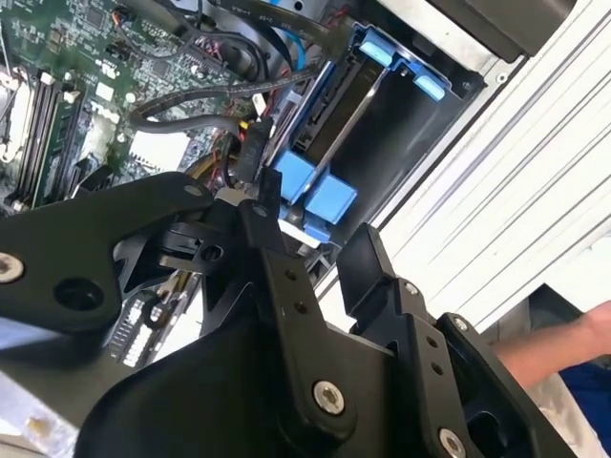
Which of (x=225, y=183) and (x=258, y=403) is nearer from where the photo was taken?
(x=258, y=403)

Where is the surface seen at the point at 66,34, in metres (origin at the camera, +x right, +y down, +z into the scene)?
(-0.196, -0.159, 0.308)

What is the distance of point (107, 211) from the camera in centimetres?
8.4

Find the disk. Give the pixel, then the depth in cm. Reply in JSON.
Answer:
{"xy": [336, 105], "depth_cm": 20.0}

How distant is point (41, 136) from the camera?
1.112ft

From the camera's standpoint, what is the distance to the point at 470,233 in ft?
1.34

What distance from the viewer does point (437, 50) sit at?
17.4 centimetres

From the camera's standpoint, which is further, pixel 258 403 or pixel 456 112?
pixel 456 112

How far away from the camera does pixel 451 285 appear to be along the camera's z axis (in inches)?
17.69

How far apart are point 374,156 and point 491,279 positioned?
0.27m

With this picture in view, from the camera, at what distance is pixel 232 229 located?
110 millimetres

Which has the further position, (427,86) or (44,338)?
(427,86)

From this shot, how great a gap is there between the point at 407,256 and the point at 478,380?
340 millimetres

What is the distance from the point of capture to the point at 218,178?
0.984ft

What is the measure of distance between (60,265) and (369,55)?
0.16 m

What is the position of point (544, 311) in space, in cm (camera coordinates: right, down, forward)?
(41.9, 14.7, 65.3)

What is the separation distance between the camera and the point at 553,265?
1.409 feet

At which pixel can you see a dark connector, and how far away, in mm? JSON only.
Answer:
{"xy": [250, 153], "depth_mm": 141}

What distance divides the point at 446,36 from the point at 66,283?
0.17 meters
